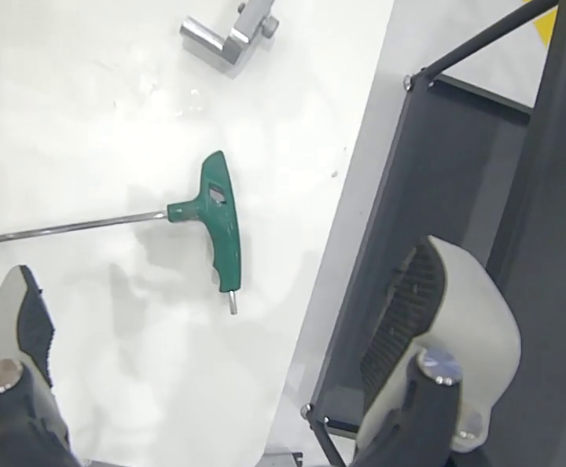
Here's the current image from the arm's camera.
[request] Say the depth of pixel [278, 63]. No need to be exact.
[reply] It's 21 cm away.
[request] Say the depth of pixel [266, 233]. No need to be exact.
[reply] It's 22 cm away.
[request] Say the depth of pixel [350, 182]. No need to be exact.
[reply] It's 89 cm away.
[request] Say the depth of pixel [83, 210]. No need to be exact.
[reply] It's 19 cm away.
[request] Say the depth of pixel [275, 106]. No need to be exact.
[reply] It's 21 cm away.
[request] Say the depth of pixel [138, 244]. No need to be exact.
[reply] It's 20 cm away.
